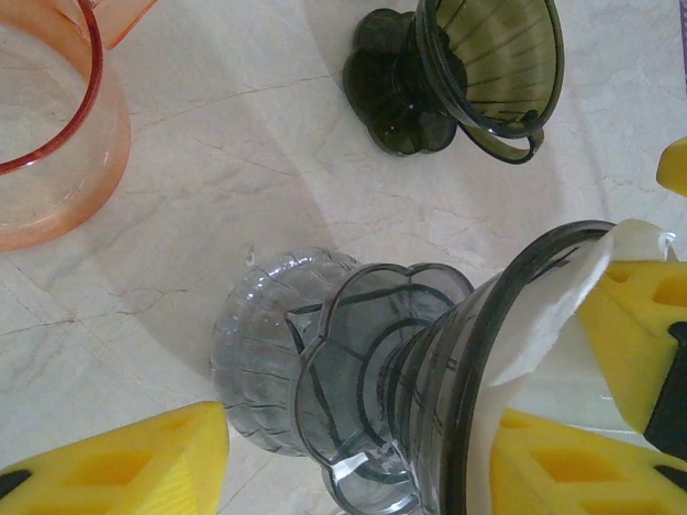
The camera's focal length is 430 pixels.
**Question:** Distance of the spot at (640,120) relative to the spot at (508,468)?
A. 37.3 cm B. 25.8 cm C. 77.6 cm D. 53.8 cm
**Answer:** D

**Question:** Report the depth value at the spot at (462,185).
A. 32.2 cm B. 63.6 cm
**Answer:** A

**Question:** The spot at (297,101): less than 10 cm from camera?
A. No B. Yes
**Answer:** A

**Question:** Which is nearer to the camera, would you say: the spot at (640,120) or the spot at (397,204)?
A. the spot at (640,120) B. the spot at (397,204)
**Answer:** B

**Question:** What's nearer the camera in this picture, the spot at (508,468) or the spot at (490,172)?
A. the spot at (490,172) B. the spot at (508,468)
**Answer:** B

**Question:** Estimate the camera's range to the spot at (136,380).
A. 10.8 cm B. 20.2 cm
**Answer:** B

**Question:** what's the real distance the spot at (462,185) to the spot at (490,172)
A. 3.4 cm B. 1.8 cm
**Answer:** A

